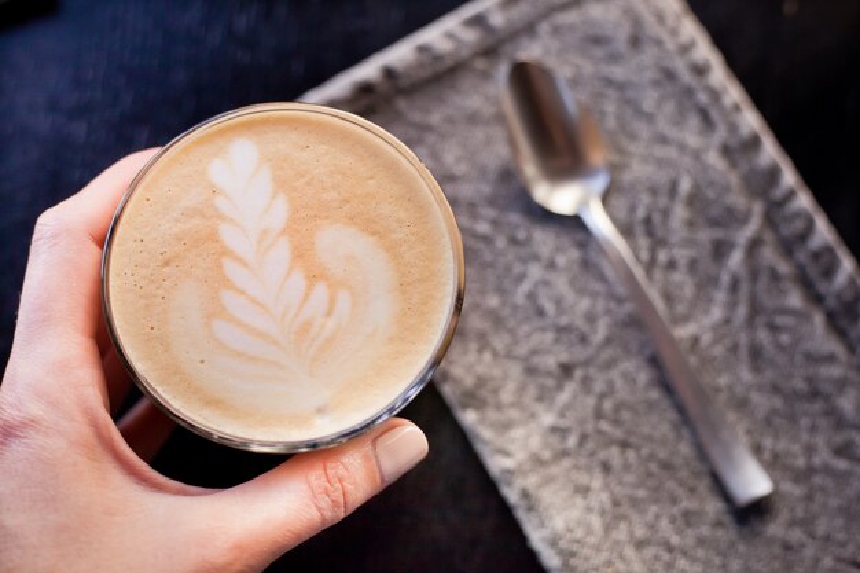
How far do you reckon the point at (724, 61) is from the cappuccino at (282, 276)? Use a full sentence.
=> Taking depth into account, the point at (724, 61) and the cappuccino at (282, 276) are 6.6 inches apart.
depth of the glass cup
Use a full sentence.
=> The depth of the glass cup is 11.4 inches.
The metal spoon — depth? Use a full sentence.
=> From the lens, the metal spoon is about 14.1 inches away.
